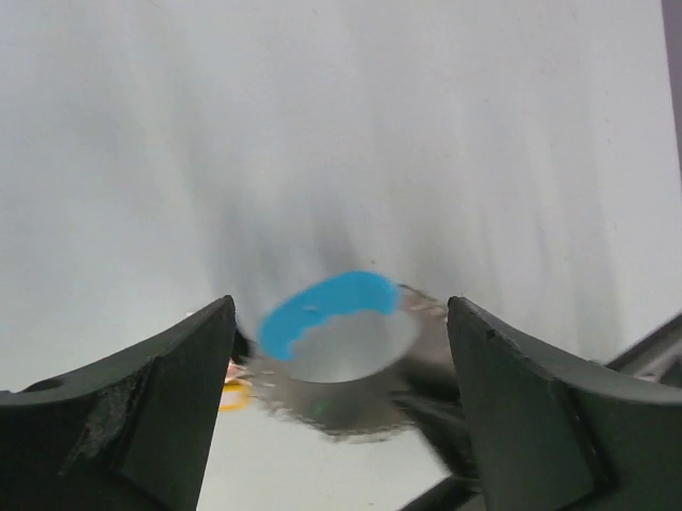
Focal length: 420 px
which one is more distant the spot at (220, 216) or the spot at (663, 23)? the spot at (663, 23)
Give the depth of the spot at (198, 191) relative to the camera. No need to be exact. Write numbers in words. three hundred eight millimetres
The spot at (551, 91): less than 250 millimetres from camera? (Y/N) N
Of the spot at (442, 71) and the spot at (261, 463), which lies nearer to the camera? the spot at (261, 463)
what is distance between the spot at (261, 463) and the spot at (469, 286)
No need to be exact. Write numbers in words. two hundred fifty-six millimetres
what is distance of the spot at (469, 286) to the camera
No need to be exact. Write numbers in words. four hundred twenty-eight millimetres
